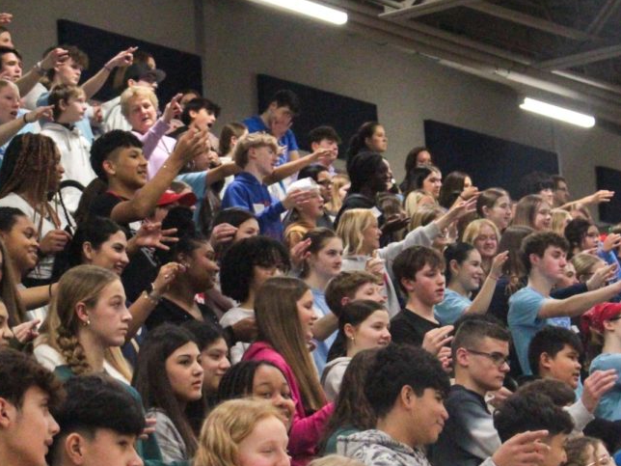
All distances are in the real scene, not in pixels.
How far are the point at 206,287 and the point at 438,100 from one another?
1189 cm

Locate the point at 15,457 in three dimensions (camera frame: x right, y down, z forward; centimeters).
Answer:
(-61, 47, 334)

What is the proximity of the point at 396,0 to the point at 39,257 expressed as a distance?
35.7 feet

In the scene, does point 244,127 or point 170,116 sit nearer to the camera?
point 170,116

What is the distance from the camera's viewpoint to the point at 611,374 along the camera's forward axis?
5.92m

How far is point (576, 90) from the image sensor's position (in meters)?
18.6

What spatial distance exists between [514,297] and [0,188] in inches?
107

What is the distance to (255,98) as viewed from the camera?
626 inches

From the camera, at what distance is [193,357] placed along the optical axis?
4.96 metres

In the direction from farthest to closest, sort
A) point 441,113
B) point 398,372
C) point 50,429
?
point 441,113, point 398,372, point 50,429

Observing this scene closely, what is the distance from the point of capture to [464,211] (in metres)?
8.73

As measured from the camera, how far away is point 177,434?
4.76 metres

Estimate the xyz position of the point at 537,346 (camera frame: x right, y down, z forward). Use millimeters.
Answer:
(956, 479, 6816)

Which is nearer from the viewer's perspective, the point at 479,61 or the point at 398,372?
the point at 398,372

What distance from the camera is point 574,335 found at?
681 cm

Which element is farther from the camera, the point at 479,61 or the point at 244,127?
the point at 479,61

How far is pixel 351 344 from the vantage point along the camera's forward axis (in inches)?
237

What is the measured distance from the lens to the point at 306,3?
14156mm

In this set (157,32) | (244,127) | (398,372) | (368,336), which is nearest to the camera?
(398,372)

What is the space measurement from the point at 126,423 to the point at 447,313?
14.6 ft

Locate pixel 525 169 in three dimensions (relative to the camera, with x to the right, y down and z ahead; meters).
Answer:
(2.56, -0.76, 19.35)

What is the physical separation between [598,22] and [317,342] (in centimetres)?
1026

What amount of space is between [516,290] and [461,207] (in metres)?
0.53
